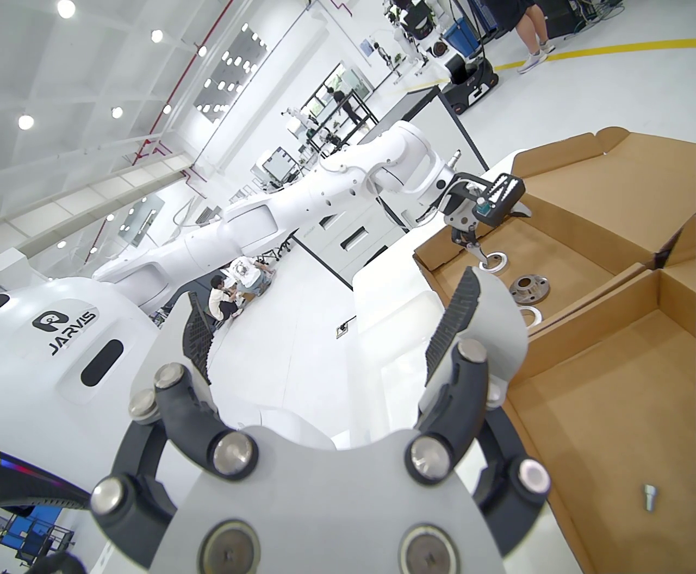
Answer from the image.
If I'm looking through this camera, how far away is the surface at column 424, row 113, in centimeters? Roughly 82.8 cm
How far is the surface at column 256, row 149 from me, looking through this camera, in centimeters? Roughly 577.2 cm
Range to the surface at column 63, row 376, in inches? Roughly 11.0 in
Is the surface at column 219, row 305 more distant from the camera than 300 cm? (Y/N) Y
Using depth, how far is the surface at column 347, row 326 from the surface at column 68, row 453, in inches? Roughly 74.4 in
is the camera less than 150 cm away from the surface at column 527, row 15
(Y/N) N
